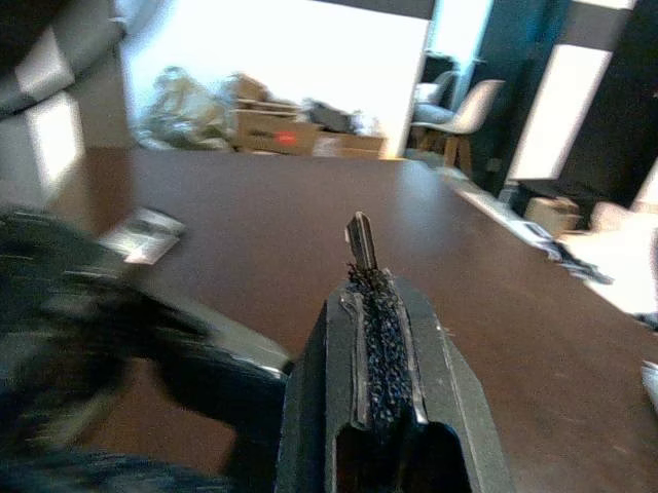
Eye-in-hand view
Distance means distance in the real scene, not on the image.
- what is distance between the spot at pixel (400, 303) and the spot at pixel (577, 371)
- around 0.36 m
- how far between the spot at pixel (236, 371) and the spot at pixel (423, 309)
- around 0.05 m
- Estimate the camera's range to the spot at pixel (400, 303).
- around 0.09 m
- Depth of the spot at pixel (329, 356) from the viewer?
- around 0.07 m
